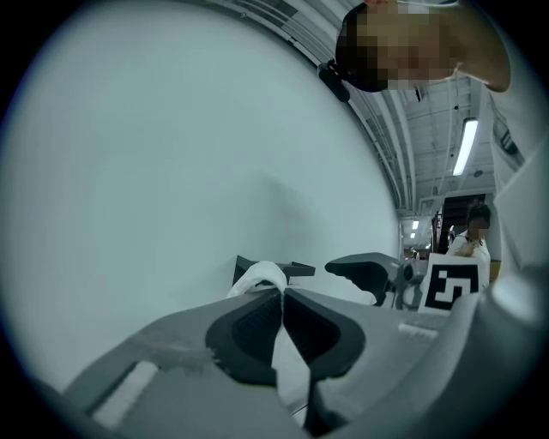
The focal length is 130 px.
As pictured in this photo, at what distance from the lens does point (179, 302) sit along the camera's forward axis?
0.195 metres

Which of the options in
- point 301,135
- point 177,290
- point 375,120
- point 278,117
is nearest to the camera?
point 177,290

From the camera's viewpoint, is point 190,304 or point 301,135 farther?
point 301,135

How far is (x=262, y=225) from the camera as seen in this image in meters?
0.325

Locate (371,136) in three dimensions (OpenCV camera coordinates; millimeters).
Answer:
(1161, -1001, 1182)

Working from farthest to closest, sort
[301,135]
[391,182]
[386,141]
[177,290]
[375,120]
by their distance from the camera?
[391,182] → [386,141] → [375,120] → [301,135] → [177,290]

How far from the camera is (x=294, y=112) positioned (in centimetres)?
46.2

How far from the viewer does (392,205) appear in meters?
2.155

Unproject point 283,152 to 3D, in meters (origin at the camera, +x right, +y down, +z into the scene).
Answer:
(0.028, -0.221, 0.393)

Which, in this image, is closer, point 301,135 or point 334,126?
point 301,135

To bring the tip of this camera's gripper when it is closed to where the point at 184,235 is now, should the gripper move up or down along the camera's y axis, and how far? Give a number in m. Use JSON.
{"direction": "up", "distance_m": 0.024}

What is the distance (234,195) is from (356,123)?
1665 mm

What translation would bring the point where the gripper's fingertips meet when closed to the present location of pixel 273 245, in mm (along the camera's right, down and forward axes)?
(-12, 14, 228)

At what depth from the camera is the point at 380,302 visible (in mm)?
118

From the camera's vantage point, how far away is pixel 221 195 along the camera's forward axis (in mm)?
270

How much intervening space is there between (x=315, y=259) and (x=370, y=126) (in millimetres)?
1796

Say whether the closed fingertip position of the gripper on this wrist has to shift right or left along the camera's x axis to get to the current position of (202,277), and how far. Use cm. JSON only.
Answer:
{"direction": "left", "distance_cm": 15.4}

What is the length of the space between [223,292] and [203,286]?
0.149 feet

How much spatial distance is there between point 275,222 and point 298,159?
10.07 inches

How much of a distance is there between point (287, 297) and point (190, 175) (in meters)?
0.277

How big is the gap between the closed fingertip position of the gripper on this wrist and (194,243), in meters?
0.204

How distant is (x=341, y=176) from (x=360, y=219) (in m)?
0.338

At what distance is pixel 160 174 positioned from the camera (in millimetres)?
197

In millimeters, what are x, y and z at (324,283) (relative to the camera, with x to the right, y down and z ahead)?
(198, 252, 468)

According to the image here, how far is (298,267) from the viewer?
0.843 feet

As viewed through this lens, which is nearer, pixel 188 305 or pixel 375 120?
pixel 188 305

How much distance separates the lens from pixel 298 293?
9.1 centimetres
